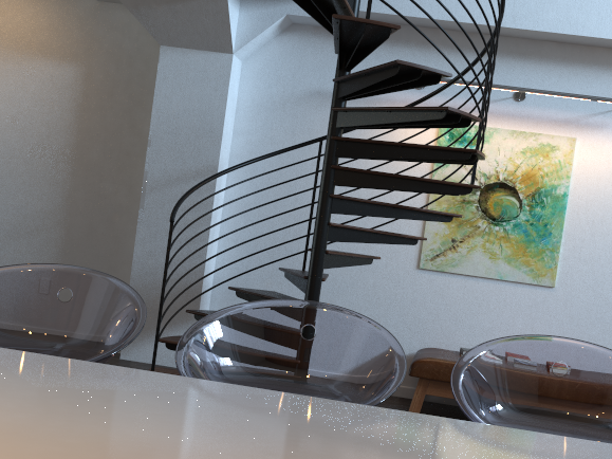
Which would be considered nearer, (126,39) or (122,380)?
(122,380)

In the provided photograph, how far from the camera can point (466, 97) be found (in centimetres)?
756

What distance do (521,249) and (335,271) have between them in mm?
1516

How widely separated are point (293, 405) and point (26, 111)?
6957 mm

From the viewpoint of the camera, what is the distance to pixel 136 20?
8.02 metres

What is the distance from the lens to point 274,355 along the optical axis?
234cm

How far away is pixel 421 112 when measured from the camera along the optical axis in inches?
223

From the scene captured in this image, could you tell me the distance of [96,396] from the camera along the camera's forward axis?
1.59m

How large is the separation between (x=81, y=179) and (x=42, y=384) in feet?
21.7

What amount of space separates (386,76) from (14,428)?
175 inches

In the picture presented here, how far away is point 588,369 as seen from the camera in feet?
7.41

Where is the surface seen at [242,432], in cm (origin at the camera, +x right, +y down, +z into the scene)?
(-10, 31, 145)

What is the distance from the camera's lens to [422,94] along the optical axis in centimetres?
762

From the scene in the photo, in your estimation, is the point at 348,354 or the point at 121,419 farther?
the point at 348,354

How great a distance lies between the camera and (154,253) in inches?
300

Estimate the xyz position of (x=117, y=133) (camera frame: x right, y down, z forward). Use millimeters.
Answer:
(-1573, -796, 8020)

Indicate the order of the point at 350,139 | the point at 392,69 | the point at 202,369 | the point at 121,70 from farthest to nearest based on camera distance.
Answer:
the point at 121,70, the point at 350,139, the point at 392,69, the point at 202,369

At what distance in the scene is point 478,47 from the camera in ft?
24.8

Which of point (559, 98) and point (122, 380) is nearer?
point (122, 380)

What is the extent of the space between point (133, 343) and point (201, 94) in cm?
207

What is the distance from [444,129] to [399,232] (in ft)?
2.96

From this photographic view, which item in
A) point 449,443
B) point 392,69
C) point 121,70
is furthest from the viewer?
point 121,70

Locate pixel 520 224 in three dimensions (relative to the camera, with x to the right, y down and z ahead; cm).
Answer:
(172, -4, 744)
